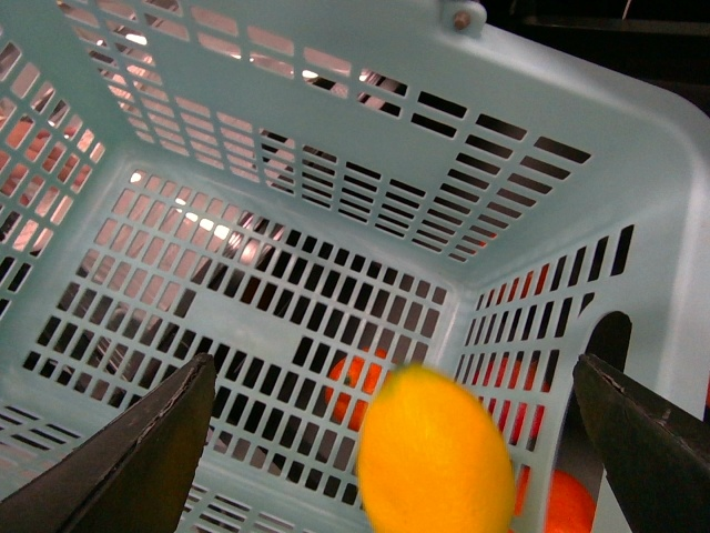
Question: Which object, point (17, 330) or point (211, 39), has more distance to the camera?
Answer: point (17, 330)

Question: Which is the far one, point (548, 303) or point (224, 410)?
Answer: I think point (224, 410).

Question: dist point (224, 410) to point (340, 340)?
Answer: They're about 4 in apart.

